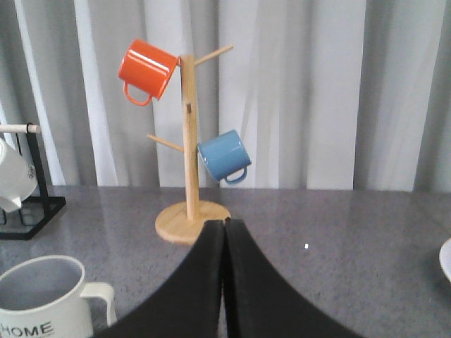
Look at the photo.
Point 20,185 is eighty-five millimetres above the work surface.
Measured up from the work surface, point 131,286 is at zero millimetres.
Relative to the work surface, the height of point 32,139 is one hundred forty-four millimetres.
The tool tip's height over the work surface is two hundred fifty-three millimetres.
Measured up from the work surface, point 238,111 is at one hundred sixty-two millimetres.
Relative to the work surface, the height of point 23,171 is one hundred four millimetres.
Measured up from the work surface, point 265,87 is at two hundred ten millimetres.
